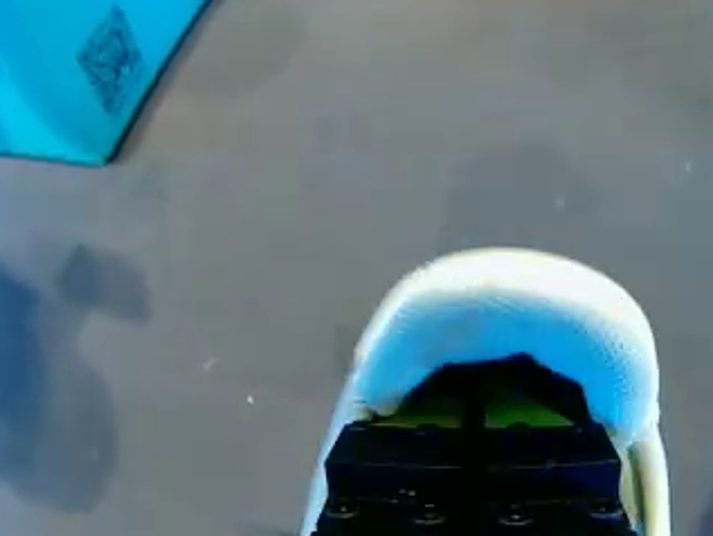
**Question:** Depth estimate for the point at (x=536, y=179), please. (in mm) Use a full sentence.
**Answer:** The camera is separated from the point at (x=536, y=179) by 201 mm.

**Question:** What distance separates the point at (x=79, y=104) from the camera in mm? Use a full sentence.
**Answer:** From where the picture was taken, the point at (x=79, y=104) is about 200 mm away.

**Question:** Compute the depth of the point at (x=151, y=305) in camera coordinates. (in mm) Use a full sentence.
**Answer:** The point at (x=151, y=305) sits 198 mm from the camera.

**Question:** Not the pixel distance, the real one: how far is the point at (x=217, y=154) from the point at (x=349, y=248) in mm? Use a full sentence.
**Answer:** In the real scene, the point at (x=217, y=154) and the point at (x=349, y=248) are separated by 88 mm, point to point.

